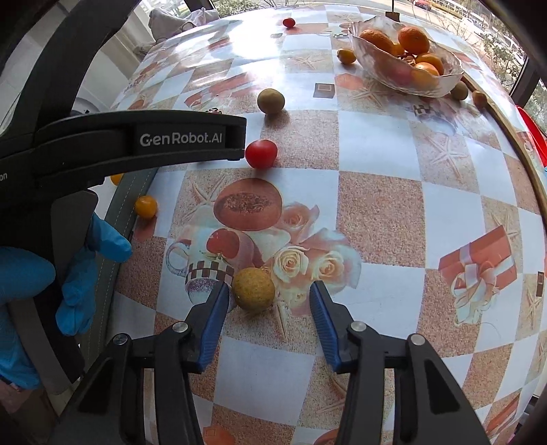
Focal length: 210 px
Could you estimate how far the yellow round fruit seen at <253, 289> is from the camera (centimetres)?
About 11.2 cm from the camera.
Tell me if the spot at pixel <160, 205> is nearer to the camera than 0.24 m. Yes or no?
Yes
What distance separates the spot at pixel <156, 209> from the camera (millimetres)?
169 mm.
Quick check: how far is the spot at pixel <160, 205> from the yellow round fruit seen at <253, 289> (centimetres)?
Straight line: 12.3 cm.
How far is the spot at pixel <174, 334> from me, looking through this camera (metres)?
0.069 m from the camera.
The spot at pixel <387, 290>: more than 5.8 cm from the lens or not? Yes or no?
Yes
